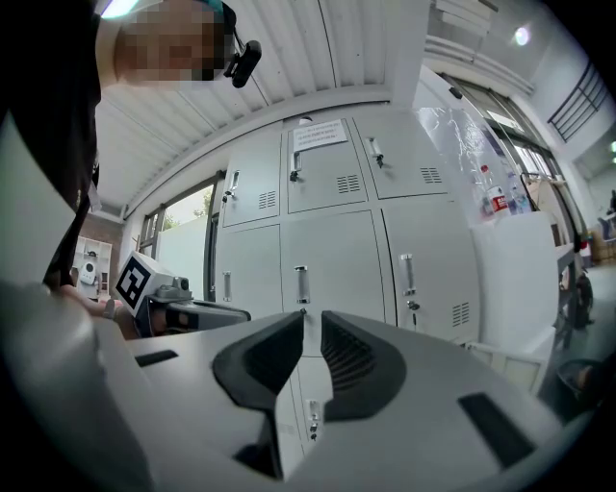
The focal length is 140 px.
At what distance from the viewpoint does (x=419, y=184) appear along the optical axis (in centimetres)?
39.2

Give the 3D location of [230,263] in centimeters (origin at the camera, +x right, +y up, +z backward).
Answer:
(-29.7, -7.9, -49.4)

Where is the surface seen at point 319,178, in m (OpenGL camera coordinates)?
(0.027, 0.222, -0.478)

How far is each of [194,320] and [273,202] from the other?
0.435 metres

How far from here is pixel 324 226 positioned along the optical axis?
438 mm

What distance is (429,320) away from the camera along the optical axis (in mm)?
312

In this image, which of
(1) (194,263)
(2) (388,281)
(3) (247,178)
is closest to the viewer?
(2) (388,281)

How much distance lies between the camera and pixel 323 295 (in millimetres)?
398

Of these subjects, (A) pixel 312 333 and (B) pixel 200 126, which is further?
(B) pixel 200 126

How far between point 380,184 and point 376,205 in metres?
0.075

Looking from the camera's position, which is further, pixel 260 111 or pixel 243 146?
pixel 260 111

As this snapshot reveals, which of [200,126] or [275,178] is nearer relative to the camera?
[275,178]

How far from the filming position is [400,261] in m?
0.366

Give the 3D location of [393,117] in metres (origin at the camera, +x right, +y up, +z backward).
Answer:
(0.356, 0.543, -0.465)

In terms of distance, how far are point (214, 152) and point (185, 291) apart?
197.3cm

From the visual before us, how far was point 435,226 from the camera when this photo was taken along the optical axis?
357 mm

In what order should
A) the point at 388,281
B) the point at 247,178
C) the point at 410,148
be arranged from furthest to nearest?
the point at 247,178, the point at 410,148, the point at 388,281

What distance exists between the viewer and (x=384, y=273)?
1.219ft

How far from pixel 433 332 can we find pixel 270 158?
84.0cm

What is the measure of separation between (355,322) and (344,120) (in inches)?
28.64

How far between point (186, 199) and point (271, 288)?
261.7 cm

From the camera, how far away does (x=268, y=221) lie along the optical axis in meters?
0.489

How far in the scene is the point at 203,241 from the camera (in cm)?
156.1
